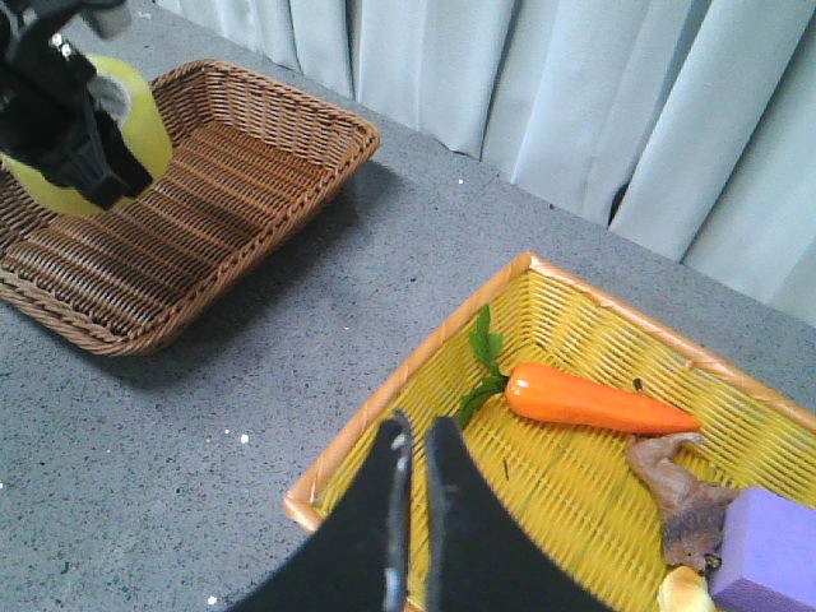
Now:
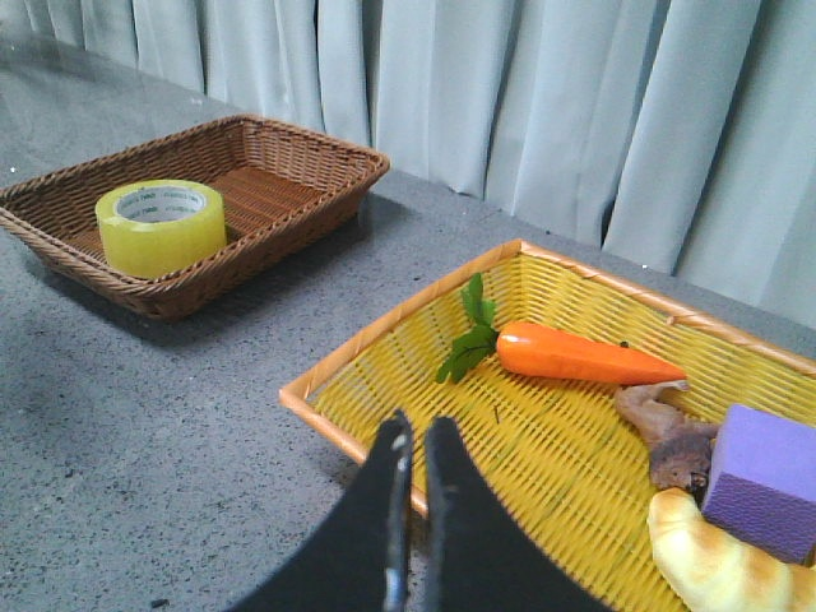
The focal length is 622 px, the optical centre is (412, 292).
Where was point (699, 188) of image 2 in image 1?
[723, 181]
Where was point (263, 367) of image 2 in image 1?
[256, 413]
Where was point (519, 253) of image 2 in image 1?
[528, 269]
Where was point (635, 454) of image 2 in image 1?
[645, 511]
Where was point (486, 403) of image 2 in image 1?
[495, 453]
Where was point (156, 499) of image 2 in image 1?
[160, 596]
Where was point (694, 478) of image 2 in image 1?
[707, 561]
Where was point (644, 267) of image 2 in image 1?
[653, 252]
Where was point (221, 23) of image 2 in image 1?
out of view
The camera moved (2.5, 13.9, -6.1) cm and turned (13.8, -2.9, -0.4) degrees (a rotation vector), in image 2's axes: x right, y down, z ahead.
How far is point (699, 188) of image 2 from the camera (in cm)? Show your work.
Match in image 1: (723, 181)
Lens distortion: small
With the camera's turn undone = (723, 181) rotated by (-13.8, 2.9, 0.4) degrees = (759, 333)
Shift in y = 333 − 188 = 145 px
Pixels from centre = 333 − 292 = 41 px
Depth = (focal length × move down − pixels from centre × move ahead) ÷ shift = (622 × 13.9 − 41 × (-6.1)) ÷ 145 = (8645.8 − (-250.1)) ÷ 145 = 8895.9 ÷ 145 = 61.4 cm
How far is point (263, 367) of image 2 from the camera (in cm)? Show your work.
Match in image 1: (256, 413)
Lens distortion: small
With the camera's turn undone = (256, 413) rotated by (-13.8, 2.9, 0.4) degrees = (277, 576)
Shift in y = 576 − 367 = 209 px
Pixels from centre = 576 − 292 = 284 px
Depth = (focal length × move down − pixels from centre × move ahead) ÷ shift = (622 × 13.9 − 284 × (-6.1)) ÷ 209 = (8645.8 − (-1732.4)) ÷ 209 = 10378.2 ÷ 209 = 49.7 cm
